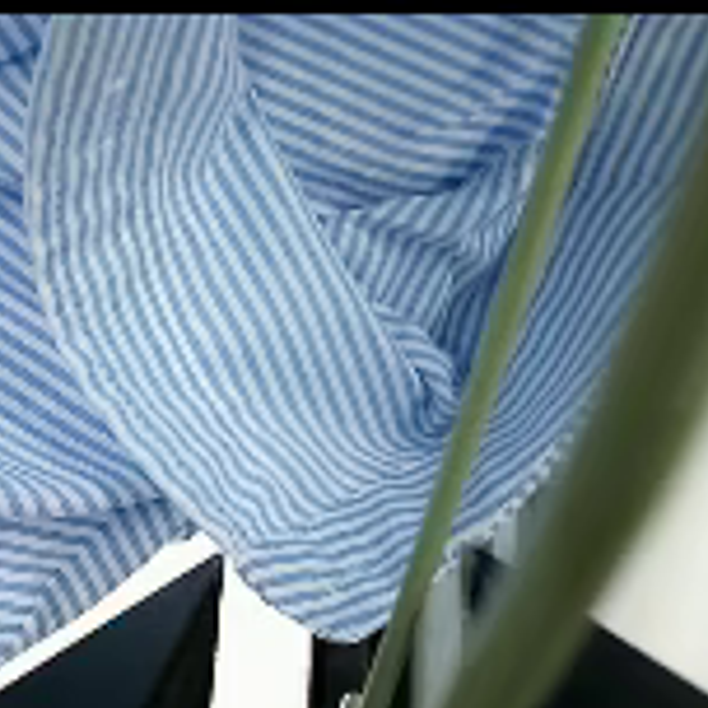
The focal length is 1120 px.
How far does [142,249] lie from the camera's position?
0.221 meters

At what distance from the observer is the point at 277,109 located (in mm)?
229

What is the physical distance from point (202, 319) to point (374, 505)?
0.182 feet

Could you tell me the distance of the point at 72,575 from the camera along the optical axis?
232mm

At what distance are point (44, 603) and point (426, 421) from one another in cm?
9.2

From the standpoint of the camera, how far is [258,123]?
0.230 meters

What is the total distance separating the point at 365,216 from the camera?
0.794 ft

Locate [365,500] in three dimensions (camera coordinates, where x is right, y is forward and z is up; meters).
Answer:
(0.003, 0.244, -0.032)

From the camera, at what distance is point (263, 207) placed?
234 mm

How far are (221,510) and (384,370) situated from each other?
4.8 cm

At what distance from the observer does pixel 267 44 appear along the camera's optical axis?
222mm

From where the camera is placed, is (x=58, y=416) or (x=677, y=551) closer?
(x=58, y=416)

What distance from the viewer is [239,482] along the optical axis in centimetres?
23.3

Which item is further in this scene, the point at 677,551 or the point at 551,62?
the point at 677,551

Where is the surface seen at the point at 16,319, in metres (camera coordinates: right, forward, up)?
(-0.065, 0.214, 0.007)

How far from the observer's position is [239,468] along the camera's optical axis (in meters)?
0.234

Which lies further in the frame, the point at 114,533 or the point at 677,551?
the point at 677,551

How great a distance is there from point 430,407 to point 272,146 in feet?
0.220

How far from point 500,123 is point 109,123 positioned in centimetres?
7.9

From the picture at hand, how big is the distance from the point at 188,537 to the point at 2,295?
0.226 feet

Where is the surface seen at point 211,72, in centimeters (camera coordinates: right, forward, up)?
(-2.7, 21.7, 5.4)
